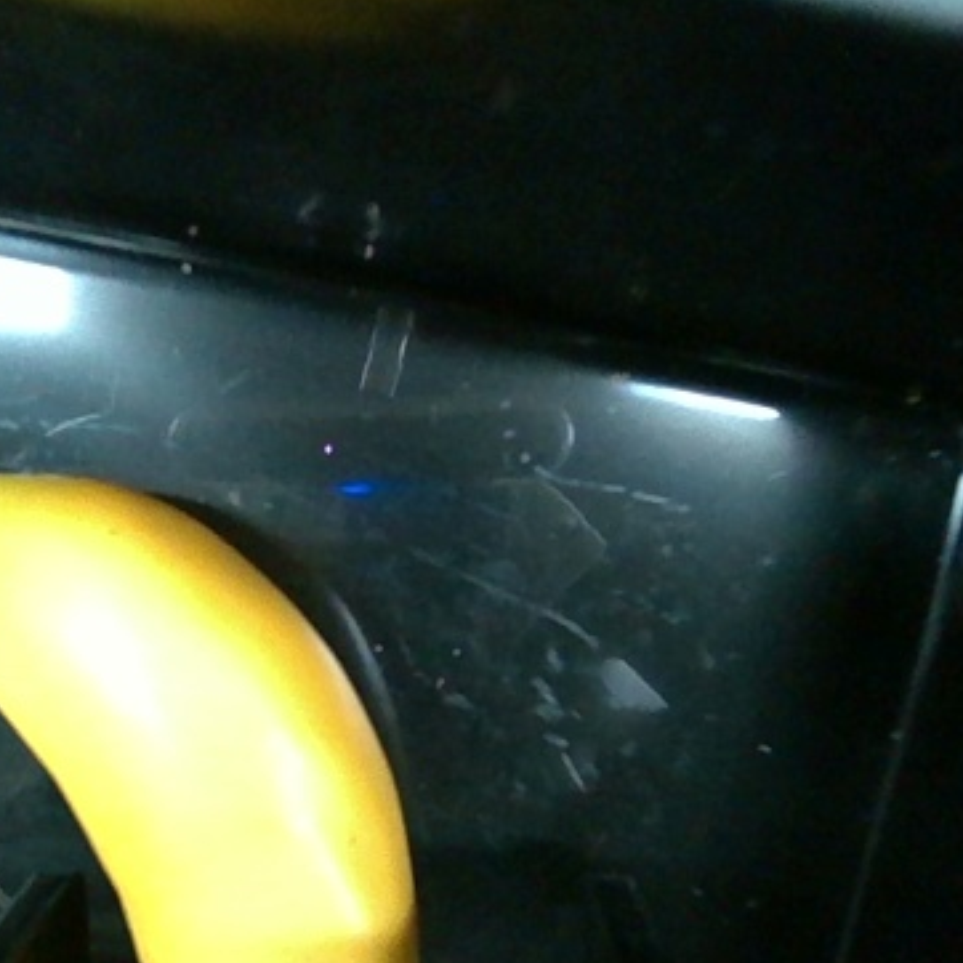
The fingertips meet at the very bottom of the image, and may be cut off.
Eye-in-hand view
In the gripper's frame of reference, is the banana near x=203, y=732 up or down from the jaws' axis, and how much?
A: 1.8 inches up
B: 1.8 inches down
Answer: A
Tell me the sideways offset of the banana near x=203, y=732 relative to the end effector.
Answer: 0.5 inches to the left
What's the camera depth reading for the banana near x=203, y=732?
A: 10.1 inches
B: 4.7 inches
Answer: B
